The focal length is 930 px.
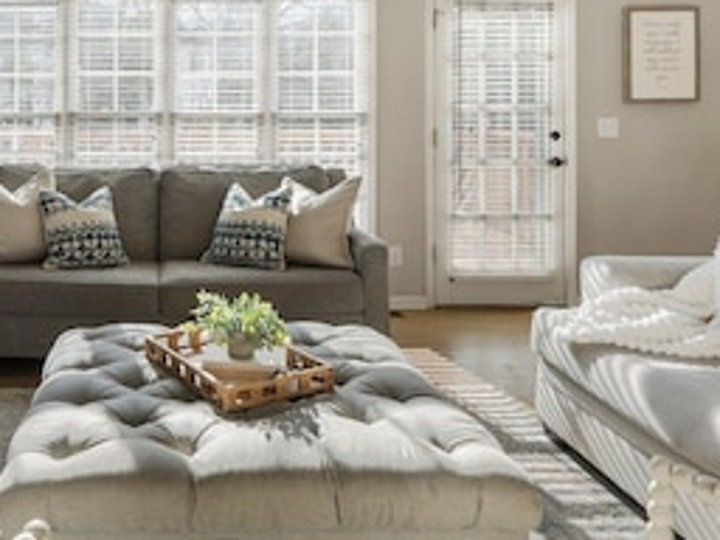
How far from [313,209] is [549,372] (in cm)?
148

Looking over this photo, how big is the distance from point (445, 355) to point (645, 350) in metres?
1.79

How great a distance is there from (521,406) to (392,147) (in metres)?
2.24

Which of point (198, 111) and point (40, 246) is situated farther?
point (198, 111)

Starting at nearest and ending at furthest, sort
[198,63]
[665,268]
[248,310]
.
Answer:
1. [248,310]
2. [665,268]
3. [198,63]

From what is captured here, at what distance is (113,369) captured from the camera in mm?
2742

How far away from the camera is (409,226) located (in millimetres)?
5896

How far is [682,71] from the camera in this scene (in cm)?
608

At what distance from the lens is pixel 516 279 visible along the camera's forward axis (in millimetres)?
6062

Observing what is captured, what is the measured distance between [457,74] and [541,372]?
2780mm

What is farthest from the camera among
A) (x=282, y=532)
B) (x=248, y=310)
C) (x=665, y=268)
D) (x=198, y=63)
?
(x=198, y=63)

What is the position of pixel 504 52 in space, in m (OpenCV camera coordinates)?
(0.84, -1.34, 5.92)

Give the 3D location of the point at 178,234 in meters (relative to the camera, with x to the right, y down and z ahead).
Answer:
(-0.93, -0.18, 4.68)

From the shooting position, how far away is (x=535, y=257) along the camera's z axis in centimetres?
610

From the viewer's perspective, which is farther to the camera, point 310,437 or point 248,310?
point 248,310

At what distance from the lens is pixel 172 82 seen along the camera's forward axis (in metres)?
5.52

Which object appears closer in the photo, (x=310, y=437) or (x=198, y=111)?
(x=310, y=437)

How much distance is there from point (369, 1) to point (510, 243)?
172cm

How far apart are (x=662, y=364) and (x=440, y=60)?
3.27 meters

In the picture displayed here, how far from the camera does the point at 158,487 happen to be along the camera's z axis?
2071 mm

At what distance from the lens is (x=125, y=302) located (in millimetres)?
4053

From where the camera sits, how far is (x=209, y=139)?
18.4ft

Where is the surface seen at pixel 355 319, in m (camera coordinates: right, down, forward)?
(-0.04, 0.22, 4.36)
